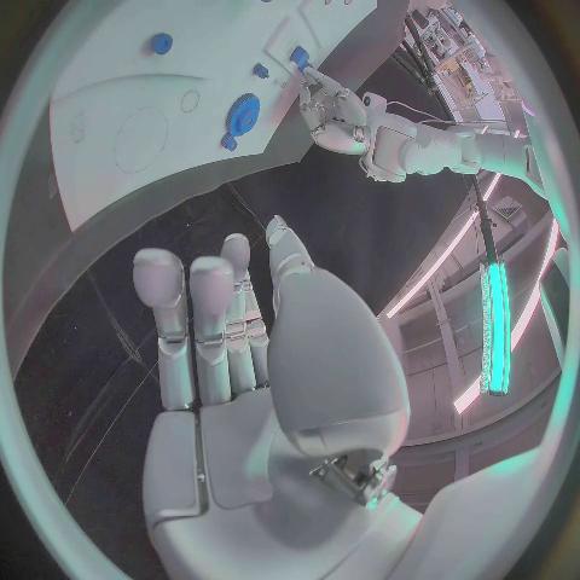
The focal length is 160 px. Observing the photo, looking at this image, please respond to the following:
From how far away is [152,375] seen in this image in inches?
19.16

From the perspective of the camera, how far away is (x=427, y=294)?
83.09 inches

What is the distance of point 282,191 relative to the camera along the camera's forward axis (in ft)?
3.028

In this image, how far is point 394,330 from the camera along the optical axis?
2.222 meters

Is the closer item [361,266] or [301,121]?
[301,121]

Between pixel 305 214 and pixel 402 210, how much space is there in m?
0.663

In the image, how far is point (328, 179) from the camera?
0.856 meters

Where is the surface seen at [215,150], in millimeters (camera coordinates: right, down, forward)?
(-113, -184, 217)

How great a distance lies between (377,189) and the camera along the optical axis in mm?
834

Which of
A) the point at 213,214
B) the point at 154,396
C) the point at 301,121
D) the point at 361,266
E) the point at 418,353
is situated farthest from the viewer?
the point at 418,353

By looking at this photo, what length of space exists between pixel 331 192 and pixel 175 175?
900 mm

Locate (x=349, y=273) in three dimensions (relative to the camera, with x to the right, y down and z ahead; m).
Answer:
(0.469, -0.091, 1.107)

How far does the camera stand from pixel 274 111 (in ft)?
0.824

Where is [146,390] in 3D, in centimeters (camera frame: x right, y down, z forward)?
(-54.1, 32.0, 45.7)

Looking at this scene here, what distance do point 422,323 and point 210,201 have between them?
3.207 m

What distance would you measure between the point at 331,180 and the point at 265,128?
0.705 metres

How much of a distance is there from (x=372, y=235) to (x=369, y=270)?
0.683 ft

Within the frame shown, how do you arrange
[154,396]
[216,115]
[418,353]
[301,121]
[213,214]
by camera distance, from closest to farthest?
[216,115], [301,121], [154,396], [213,214], [418,353]

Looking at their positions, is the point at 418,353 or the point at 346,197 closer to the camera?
the point at 346,197

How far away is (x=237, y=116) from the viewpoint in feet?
0.576

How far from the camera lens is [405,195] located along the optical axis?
80.9 centimetres

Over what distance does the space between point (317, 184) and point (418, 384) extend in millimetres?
2921
